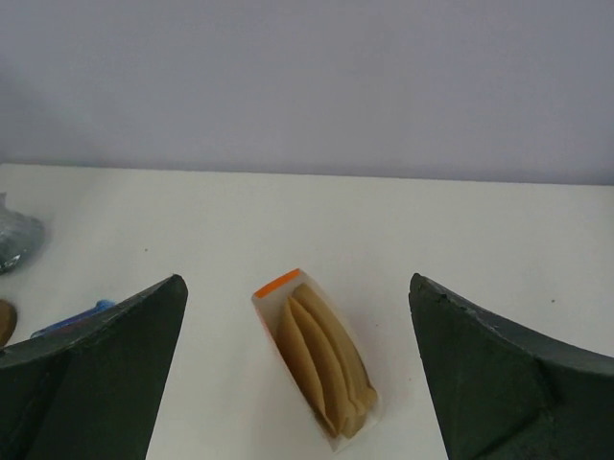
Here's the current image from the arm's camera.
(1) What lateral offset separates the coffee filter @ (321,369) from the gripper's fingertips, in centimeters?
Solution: Right by 1.8 centimeters
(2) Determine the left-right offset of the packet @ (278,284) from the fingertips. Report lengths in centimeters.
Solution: Left by 2.1 centimeters
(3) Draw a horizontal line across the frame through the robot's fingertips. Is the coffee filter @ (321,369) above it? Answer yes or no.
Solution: No
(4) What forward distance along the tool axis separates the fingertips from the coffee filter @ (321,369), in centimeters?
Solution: 4.4 centimeters
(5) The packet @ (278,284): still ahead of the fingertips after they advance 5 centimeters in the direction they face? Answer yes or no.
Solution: Yes
